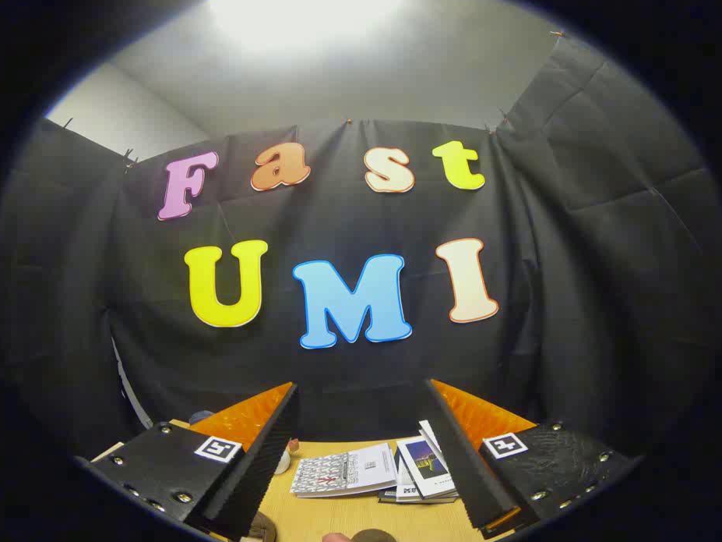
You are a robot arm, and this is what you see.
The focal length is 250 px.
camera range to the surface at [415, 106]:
153.6 centimeters.
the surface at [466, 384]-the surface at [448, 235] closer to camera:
The surface at [466, 384].
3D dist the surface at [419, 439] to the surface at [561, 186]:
87.2 centimeters.
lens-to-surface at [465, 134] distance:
87.4 centimeters.
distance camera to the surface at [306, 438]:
66.3 centimeters.
